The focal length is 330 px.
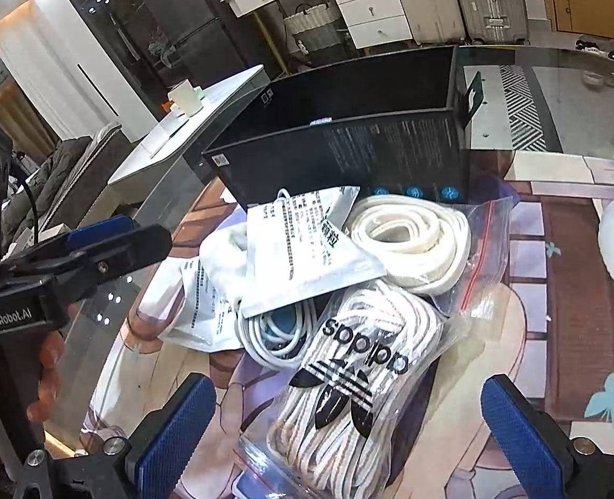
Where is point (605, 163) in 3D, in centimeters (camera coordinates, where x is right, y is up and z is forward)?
(21.1, 7.2, 15.4)

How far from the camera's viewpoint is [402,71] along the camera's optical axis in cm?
23.0

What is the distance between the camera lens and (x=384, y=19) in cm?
142.8

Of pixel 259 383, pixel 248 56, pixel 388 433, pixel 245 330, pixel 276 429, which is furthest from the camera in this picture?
pixel 248 56

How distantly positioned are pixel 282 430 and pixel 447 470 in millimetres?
75

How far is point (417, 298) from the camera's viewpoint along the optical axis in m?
0.132

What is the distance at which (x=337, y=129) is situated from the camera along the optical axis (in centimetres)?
17.2

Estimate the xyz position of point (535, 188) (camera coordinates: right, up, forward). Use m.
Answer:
(0.146, 0.045, 0.170)

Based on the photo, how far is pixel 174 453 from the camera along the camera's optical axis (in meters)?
0.071

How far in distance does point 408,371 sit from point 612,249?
14.1cm

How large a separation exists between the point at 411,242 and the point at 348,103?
173mm

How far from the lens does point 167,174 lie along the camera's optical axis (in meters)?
0.490

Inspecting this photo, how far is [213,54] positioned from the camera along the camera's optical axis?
1.937 meters

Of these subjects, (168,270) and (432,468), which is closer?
(432,468)

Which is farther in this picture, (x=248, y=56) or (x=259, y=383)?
(x=248, y=56)

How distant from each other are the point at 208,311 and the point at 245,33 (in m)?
2.242

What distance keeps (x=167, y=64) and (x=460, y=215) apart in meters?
2.788

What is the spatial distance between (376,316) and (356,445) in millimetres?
55

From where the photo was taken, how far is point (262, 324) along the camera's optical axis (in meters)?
0.160

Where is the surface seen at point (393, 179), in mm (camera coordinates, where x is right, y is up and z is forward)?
(50, 42, 185)

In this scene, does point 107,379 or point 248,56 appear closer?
point 107,379

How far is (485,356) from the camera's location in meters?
0.127

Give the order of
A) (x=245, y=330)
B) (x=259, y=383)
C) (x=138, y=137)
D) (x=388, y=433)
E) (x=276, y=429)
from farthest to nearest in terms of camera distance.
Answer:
(x=138, y=137)
(x=259, y=383)
(x=245, y=330)
(x=276, y=429)
(x=388, y=433)
